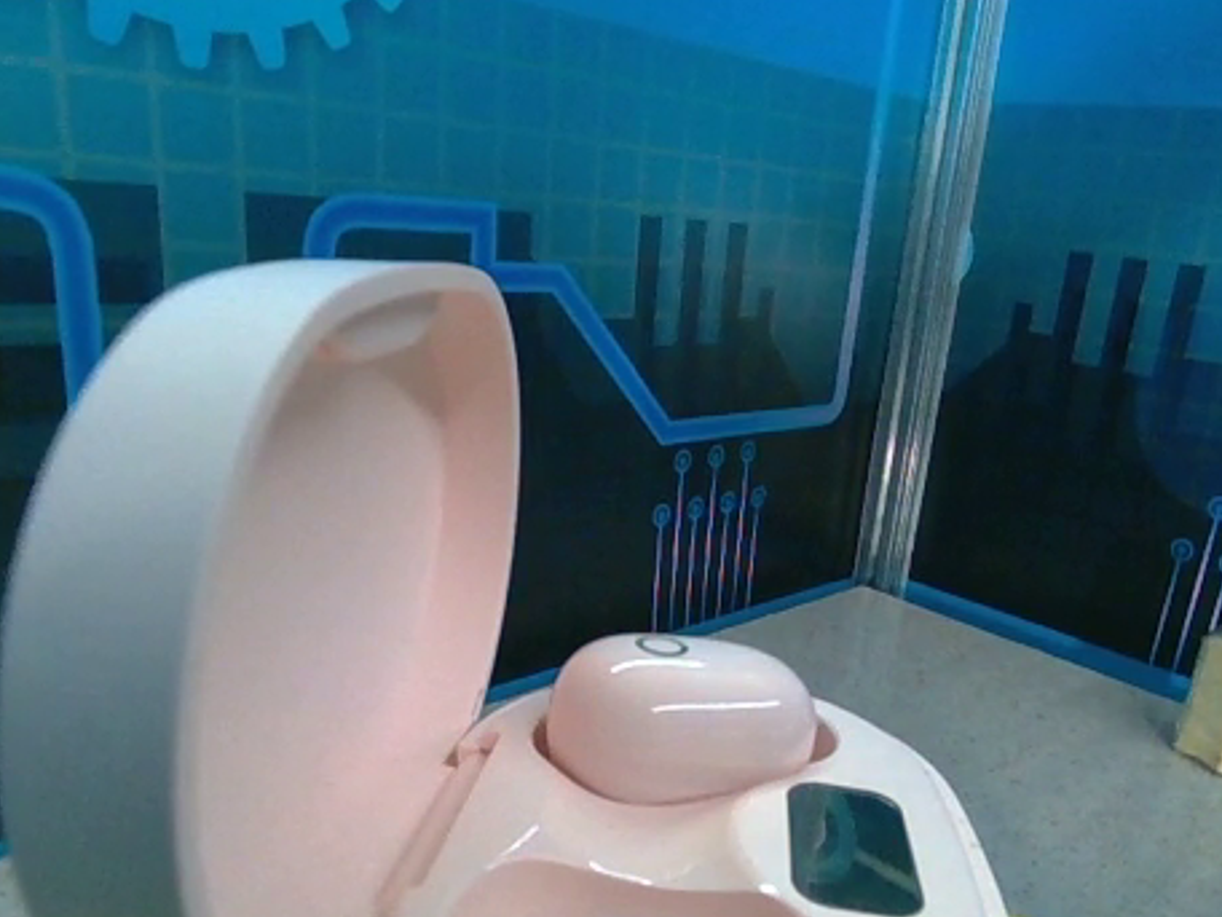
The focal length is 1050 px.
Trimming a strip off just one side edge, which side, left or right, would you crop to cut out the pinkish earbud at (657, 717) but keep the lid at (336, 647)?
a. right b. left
a
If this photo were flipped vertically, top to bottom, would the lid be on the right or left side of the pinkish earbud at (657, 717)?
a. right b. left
b
